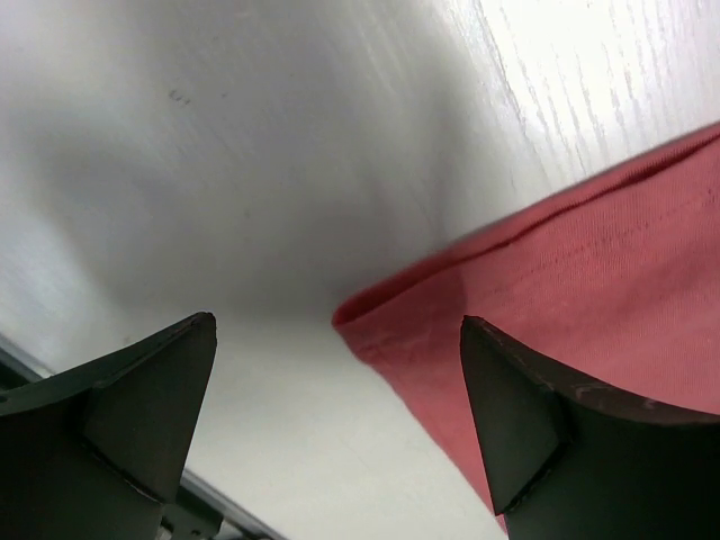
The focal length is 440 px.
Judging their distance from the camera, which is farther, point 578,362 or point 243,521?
point 243,521

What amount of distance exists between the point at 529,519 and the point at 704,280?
4.25 inches

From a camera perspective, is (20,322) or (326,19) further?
(20,322)

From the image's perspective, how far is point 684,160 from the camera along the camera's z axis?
0.399ft

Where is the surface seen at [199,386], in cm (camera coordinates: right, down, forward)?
(-4.7, 3.5, 13.6)

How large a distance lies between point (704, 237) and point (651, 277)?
1.8 centimetres

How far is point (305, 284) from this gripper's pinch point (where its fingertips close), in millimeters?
19

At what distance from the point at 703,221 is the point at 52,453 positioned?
0.17 meters

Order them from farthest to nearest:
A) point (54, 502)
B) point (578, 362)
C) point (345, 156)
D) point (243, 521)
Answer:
point (243, 521), point (578, 362), point (345, 156), point (54, 502)

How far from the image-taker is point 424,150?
0.13 m

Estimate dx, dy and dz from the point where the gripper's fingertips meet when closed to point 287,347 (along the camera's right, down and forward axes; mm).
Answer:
(-20, 12, 27)

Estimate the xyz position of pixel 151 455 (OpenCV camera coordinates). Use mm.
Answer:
(-48, 43, 104)

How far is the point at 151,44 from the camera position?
0.373ft

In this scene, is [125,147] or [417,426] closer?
[125,147]

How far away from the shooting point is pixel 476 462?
0.702ft

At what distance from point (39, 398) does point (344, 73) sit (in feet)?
0.33

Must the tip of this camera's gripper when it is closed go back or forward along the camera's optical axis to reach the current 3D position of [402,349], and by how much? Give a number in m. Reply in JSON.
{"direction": "forward", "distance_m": 0.021}

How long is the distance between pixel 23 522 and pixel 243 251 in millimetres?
95

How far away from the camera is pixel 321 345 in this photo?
0.572 feet

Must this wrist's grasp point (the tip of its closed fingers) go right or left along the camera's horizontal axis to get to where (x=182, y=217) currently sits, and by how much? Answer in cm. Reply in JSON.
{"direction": "left", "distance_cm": 5.0}

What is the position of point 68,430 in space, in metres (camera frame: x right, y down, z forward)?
(-0.048, 0.026, 0.074)

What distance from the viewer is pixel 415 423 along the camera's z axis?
0.20 meters

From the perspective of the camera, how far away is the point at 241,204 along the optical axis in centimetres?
14.0

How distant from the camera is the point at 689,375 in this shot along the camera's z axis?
0.17m

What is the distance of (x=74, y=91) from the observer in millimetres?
122

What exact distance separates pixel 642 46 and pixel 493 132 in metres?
0.04

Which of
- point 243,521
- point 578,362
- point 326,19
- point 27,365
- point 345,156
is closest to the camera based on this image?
point 326,19
